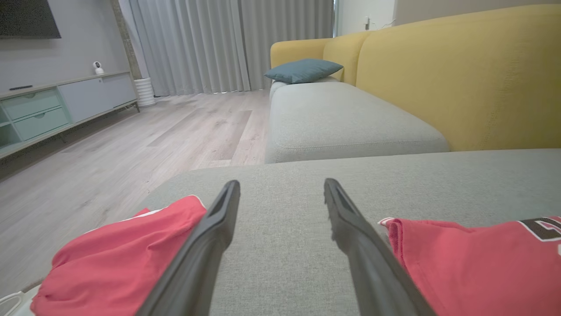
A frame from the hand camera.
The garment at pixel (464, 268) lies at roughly 17.8 centimetres from the camera.
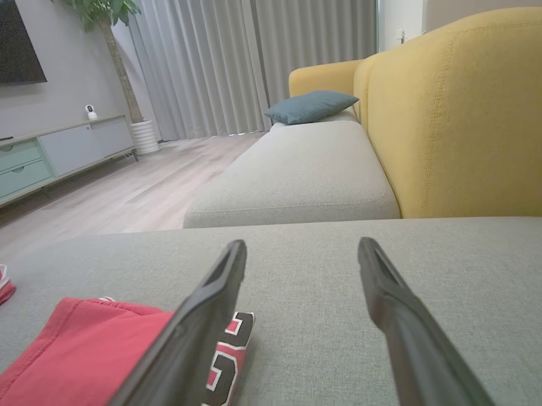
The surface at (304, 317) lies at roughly 27.7 centimetres from the camera.
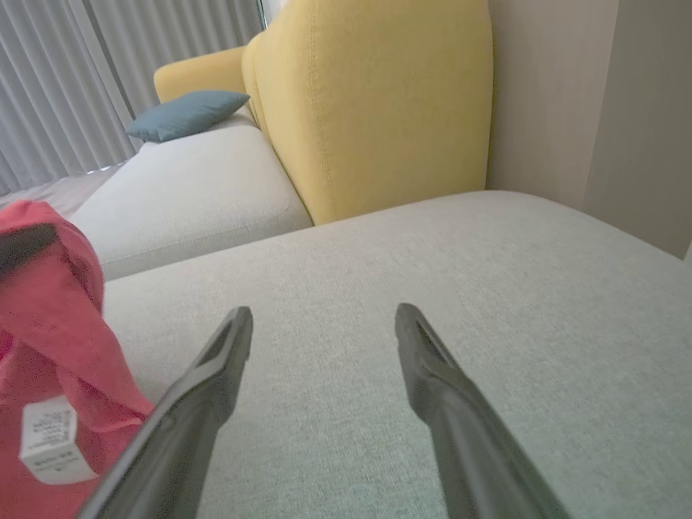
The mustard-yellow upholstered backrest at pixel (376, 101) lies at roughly 53.3 centimetres from the camera.
